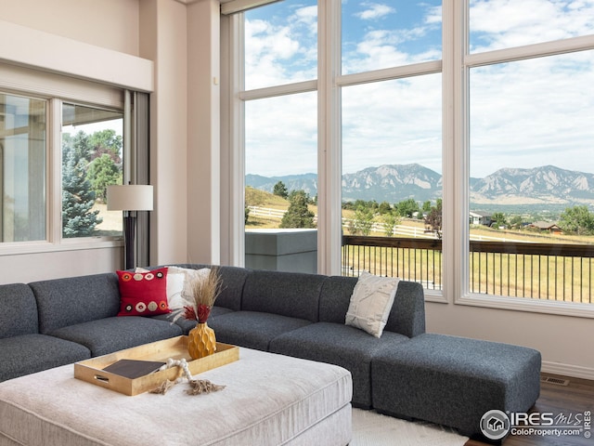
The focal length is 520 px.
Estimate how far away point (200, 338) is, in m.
2.764
